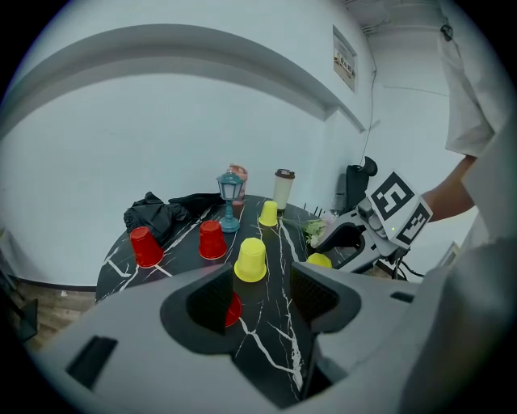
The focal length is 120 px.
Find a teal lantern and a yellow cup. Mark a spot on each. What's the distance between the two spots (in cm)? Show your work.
Teal lantern: at (230, 183), depth ≈ 31.9 cm
Yellow cup: at (250, 265), depth ≈ 22.6 cm
Offset in the image plane ≈ 18.9 cm
Depth offset = 31.9 − 22.6 = 9.3 cm
Straight-line distance = √(offset in the image plane² + depth offset²) = √(18.9² + 9.3²) = 21.1 cm
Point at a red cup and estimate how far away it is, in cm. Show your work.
Position in the image: (212, 246)
Opposite edges: (200, 239), (223, 239)
Size in the image = 223 − 200 = 23 px
True size ≈ 5.4 cm
Depth = focal length × true size / size in the image = 120 × 5.4 / 23 = 28.2 cm
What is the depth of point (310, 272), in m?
0.066
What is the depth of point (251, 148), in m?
0.666
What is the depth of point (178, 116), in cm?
41.4
